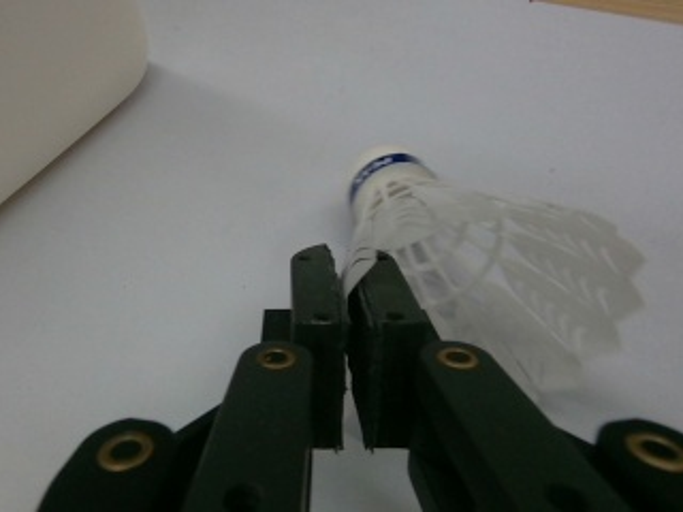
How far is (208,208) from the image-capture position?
0.521 ft

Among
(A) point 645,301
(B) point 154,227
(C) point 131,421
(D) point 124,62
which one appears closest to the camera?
(C) point 131,421

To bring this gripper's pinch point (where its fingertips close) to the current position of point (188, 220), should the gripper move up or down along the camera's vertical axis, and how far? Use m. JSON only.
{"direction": "up", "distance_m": 0.019}

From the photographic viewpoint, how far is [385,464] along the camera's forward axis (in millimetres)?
111

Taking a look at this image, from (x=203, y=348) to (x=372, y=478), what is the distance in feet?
0.18

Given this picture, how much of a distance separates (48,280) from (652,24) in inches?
10.28

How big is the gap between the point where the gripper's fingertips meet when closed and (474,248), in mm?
35

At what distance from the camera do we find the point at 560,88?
189 millimetres

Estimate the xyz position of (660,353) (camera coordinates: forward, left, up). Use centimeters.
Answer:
(12.6, -8.1, -2.5)

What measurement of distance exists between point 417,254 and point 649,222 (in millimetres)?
83

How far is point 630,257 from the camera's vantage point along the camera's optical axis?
0.458 ft

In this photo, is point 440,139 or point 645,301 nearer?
point 645,301

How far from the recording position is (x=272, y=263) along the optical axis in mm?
145

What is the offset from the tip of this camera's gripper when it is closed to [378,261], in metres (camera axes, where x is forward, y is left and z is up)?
(-0.016, -0.009, 0.005)

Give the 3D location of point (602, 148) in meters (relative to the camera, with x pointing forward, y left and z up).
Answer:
(0.169, -0.090, 0.037)

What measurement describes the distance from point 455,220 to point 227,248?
0.238 ft

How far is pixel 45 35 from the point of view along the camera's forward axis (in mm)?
143

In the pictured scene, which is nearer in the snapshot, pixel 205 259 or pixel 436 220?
pixel 436 220

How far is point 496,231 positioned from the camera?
118 millimetres

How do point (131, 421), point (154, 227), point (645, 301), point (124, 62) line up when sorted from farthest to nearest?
1. point (124, 62)
2. point (154, 227)
3. point (645, 301)
4. point (131, 421)

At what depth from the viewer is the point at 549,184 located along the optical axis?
160 millimetres

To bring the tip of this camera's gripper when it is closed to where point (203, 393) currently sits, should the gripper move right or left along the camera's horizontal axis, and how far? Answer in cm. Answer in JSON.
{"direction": "left", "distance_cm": 3.5}

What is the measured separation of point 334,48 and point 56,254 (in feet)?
0.48

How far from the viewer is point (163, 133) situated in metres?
0.18

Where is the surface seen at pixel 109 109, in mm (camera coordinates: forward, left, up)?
(181, 95, 60)

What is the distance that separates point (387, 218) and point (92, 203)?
0.372 ft

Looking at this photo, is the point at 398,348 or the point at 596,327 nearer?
the point at 398,348
